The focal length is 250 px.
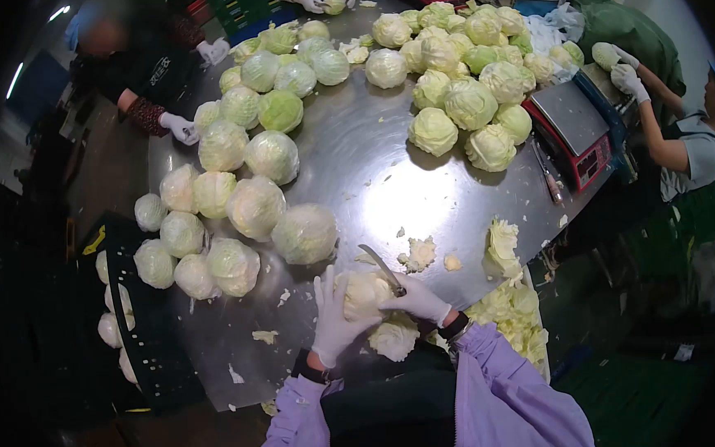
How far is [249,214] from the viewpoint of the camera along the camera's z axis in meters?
0.50

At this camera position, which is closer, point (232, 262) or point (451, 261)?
point (232, 262)

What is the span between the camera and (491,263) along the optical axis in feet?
1.74

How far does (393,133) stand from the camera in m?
0.65

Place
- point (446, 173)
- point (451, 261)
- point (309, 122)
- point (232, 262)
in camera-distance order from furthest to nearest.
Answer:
point (309, 122) → point (446, 173) → point (451, 261) → point (232, 262)

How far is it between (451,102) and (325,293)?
0.48 meters

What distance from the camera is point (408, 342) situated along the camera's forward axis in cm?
48.3

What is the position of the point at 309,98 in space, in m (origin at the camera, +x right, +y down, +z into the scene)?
(-0.153, -0.391, 0.712)

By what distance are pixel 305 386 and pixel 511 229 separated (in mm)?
556

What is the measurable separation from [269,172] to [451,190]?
444mm

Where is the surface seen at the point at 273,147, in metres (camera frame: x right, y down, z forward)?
(-0.197, -0.175, 0.547)

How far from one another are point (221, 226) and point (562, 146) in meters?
1.03

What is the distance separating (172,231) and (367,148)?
55.7 centimetres

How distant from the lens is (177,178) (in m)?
0.55

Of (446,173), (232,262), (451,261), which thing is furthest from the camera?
(446,173)

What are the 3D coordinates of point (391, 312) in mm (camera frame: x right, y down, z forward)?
(74, 195, 525)

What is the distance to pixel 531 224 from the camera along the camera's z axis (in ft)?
1.78

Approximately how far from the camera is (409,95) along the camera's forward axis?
2.203 ft

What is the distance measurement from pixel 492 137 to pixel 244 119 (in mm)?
650

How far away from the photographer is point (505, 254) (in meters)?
0.52

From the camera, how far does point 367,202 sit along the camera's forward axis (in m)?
0.61

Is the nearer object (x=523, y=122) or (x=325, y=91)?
(x=523, y=122)

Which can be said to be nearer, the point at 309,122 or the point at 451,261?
the point at 451,261
